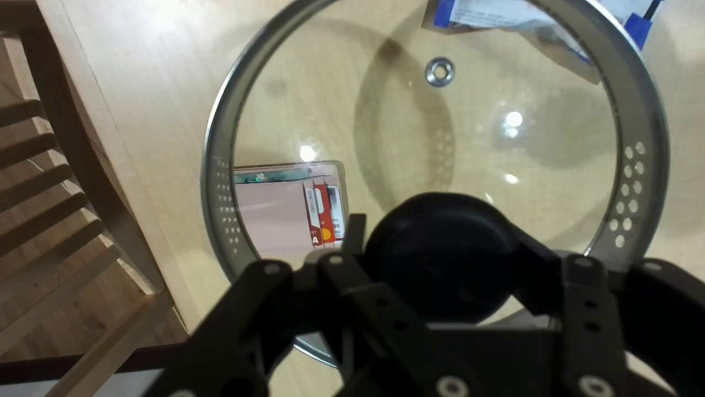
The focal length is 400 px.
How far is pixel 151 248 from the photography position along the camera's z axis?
0.365m

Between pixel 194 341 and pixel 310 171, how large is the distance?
0.749 ft

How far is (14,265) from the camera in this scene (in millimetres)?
544

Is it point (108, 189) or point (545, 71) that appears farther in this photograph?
point (108, 189)

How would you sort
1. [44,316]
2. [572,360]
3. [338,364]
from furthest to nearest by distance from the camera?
[44,316] → [338,364] → [572,360]

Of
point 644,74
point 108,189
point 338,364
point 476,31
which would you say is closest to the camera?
point 338,364

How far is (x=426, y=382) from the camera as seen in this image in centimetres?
7.1

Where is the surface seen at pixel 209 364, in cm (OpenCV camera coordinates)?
(-3.0, 3.4, 8.3)

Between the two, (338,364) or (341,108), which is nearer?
(338,364)

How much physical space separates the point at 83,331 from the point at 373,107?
5.532 feet

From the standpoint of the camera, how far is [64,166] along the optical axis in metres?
0.580

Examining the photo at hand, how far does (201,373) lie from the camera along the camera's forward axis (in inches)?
3.16

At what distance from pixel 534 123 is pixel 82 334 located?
5.822 feet

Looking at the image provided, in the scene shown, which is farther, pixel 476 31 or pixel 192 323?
pixel 192 323

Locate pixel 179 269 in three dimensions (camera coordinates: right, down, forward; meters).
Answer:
(-0.161, 0.064, 0.371)

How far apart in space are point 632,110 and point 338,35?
0.594 ft

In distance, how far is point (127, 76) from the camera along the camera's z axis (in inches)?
11.73

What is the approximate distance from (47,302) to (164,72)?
43.7cm

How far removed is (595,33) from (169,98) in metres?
0.275

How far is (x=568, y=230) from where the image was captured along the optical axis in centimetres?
32.9

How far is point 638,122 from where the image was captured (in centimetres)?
18.6

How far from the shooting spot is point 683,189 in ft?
1.014

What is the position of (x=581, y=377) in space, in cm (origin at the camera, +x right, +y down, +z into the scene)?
(4.1, 3.2, 7.2)
